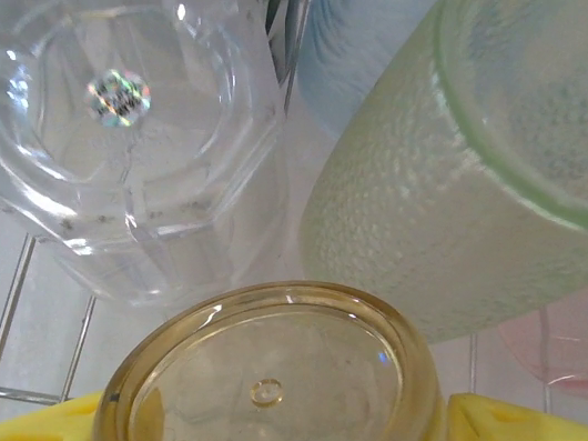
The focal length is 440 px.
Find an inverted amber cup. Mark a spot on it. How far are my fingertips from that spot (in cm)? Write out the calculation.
Where the fingertips would meet: at (298, 411), depth ≈ 9.4 cm
Inverted amber cup: at (261, 400), depth ≈ 7.7 cm
Ahead = object depth - fingertip depth = 7.7 - 9.4 = -1.7 cm
Right of the fingertips ≈ -0.7 cm
Down from the fingertips ≈ -0.8 cm
Straight-line distance = √(ahead² + right² + down²) = √((-1.7)² + (-0.7)² + (-0.8)²) = 2.0 cm
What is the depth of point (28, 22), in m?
0.09
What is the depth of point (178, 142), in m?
0.09
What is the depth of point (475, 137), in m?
0.07
